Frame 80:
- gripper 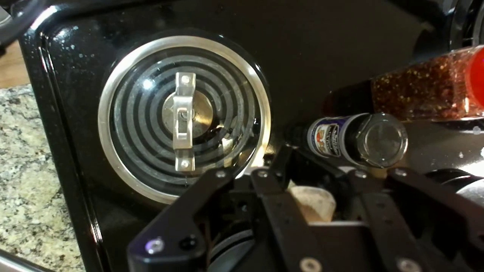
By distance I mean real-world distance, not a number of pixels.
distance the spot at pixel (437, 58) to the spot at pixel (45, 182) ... 43.9 cm
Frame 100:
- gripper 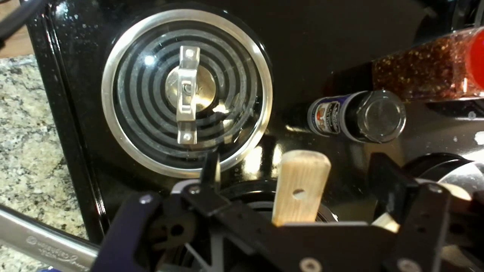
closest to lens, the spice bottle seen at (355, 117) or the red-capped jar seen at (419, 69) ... the spice bottle
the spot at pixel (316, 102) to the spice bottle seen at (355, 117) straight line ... 9.4 cm
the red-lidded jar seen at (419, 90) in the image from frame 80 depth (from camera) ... 25.9 cm
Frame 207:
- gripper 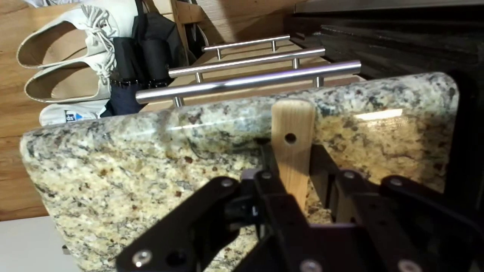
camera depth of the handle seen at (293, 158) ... 16.0 cm
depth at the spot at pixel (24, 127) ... 105.4 cm
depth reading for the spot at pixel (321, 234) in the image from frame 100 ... 9.2 cm
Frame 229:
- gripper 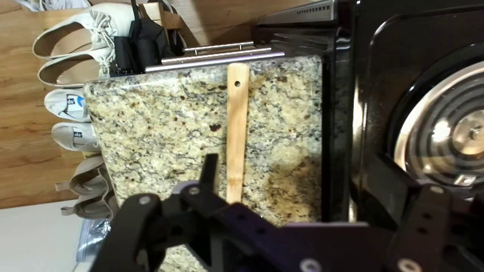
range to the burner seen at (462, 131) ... 29.7 cm
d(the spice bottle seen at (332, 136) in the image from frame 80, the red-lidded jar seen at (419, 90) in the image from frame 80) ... 9.1 cm
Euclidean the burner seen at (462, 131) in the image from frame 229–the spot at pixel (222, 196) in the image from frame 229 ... 28.8 cm
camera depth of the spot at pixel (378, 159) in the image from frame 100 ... 15.1 cm
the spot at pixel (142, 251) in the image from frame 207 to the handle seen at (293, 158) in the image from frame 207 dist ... 10.0 cm
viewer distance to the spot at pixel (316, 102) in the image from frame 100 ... 32.1 cm
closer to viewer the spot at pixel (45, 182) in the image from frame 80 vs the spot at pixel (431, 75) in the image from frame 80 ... the spot at pixel (431, 75) in the image from frame 80
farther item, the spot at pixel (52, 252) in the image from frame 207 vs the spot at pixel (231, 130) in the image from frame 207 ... the spot at pixel (52, 252) in the image from frame 207
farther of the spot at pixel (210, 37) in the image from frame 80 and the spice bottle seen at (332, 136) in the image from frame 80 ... the spot at pixel (210, 37) in the image from frame 80
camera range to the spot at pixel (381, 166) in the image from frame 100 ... 14.6 cm
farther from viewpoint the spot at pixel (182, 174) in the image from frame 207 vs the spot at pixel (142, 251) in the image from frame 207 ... the spot at pixel (182, 174) in the image from frame 207
